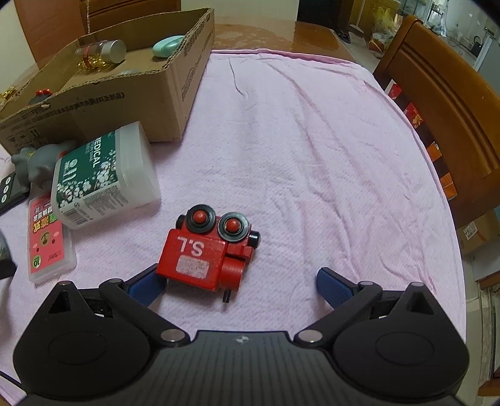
Q1. Would you say the red toy truck at (x=208, y=250) is wider than 3 inches?
1: No 2: Yes
A1. 1

Q2. Report the depth value at the red toy truck at (x=208, y=250).
1: 2.9 inches 2: 5.1 inches
A2. 2

